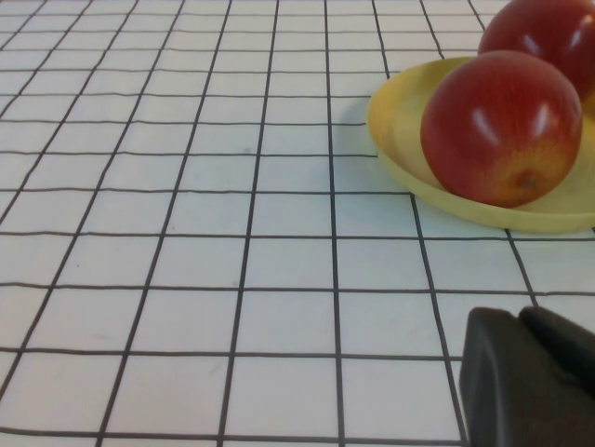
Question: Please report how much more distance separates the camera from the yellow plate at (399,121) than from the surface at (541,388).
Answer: By about 31 centimetres.

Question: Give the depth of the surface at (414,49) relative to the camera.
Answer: I'd say 48 centimetres.

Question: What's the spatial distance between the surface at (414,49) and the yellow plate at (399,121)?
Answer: approx 12 centimetres

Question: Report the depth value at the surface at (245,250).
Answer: Its depth is about 30 centimetres.

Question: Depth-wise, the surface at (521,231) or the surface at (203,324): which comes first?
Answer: It looks like the surface at (203,324) is nearer.

